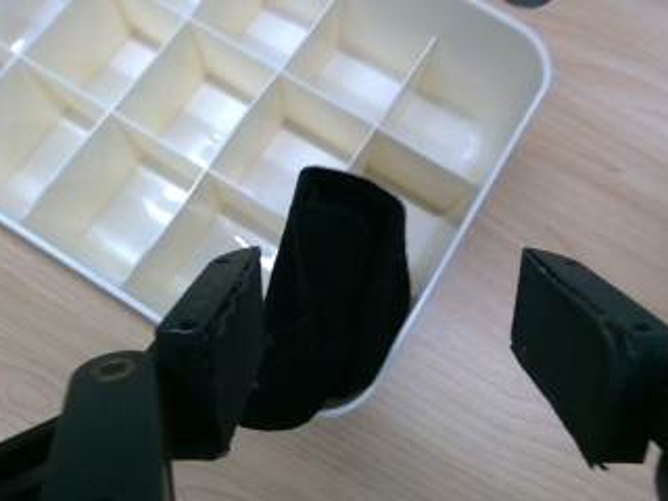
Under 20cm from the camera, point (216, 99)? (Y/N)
N

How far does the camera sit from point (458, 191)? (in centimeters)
23.0cm

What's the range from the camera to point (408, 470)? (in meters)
0.235m

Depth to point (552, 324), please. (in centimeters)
8.3cm

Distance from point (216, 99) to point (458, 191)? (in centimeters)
15.6cm

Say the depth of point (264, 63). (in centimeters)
23.3cm

